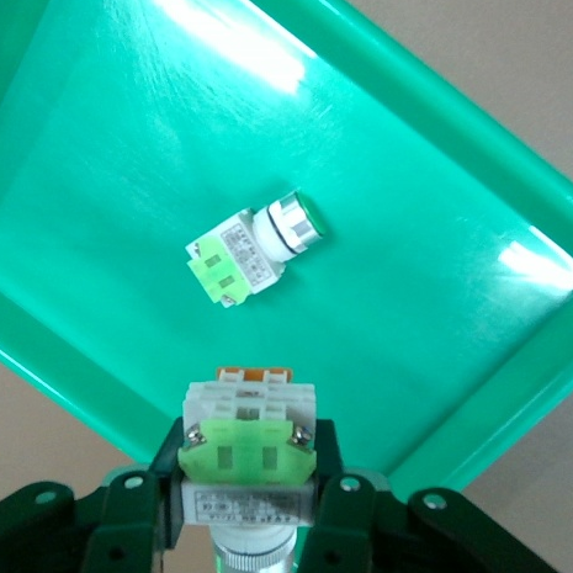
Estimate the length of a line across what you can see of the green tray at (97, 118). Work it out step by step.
Actual size ~ 24.8 cm
Opposite edges: (101, 432), (392, 41)
Size in the image = sqrt((392 - 101)**2 + (432 - 41)**2) = 487 px
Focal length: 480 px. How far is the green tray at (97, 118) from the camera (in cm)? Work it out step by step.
Distance = focal length * actual size / size in the image = 480 * 24.8 / 487 = 24.4 cm
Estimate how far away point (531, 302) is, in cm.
24.1
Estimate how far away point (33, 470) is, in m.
0.316
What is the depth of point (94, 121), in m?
0.246
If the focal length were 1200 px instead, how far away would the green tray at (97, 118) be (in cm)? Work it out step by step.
Distance = focal length * actual size / size in the image = 1200 * 24.8 / 487 = 61.1 cm
